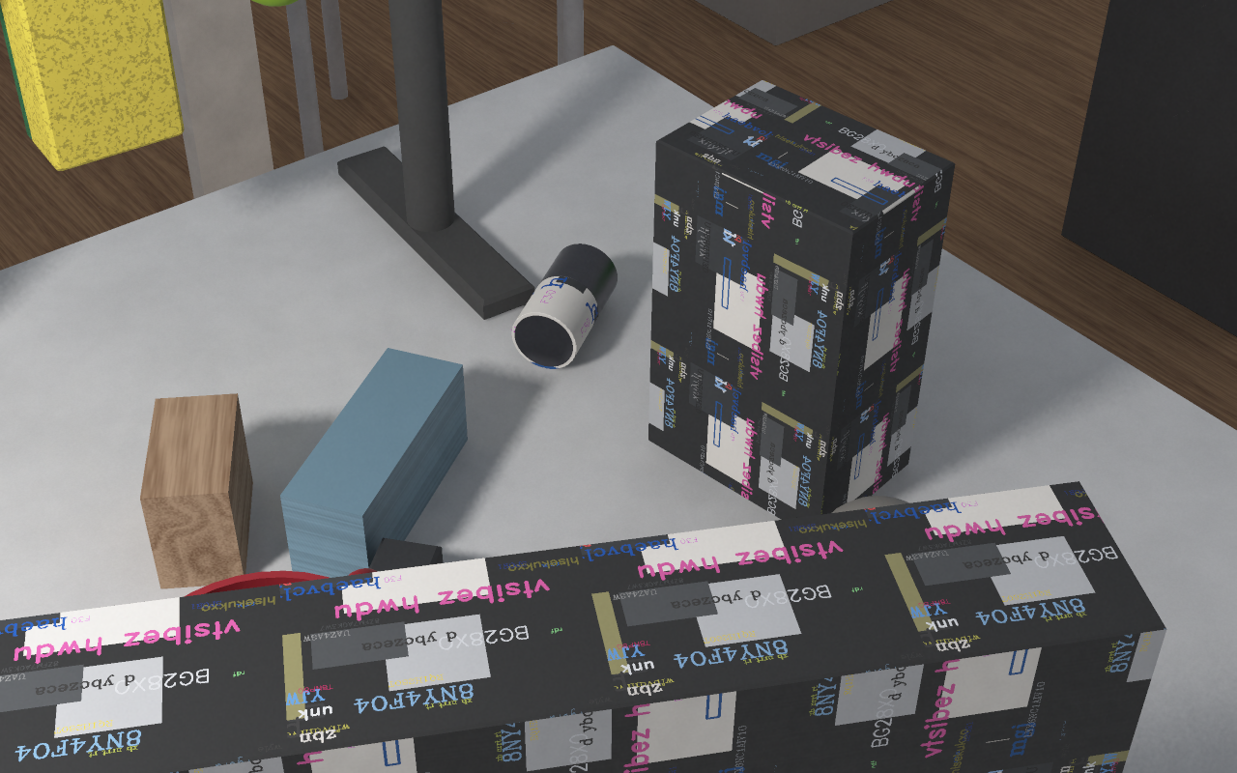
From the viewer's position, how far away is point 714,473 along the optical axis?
756 millimetres

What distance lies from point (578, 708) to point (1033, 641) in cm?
11.5

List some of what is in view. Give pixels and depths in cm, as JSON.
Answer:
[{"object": "block", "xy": [376, 464], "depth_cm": 69.9}]

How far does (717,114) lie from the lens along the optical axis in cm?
69.3

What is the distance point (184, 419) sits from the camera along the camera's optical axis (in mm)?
709

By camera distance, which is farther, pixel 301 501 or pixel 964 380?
pixel 964 380

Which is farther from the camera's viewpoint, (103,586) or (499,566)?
(103,586)

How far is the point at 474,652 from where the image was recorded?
0.420 m

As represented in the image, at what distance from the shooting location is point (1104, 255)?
249.2 centimetres

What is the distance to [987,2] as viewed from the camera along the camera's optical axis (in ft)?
10.298

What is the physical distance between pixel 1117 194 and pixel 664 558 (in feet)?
6.967

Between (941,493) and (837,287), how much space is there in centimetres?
14.9

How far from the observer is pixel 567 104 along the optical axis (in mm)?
1014

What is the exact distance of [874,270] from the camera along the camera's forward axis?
0.654 meters

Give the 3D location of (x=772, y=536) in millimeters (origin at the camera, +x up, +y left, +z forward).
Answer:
(-40, -41, 452)

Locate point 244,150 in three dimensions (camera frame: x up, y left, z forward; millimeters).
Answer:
(293, 464, 2113)

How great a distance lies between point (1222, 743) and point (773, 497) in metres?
0.205

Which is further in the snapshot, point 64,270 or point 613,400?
point 64,270
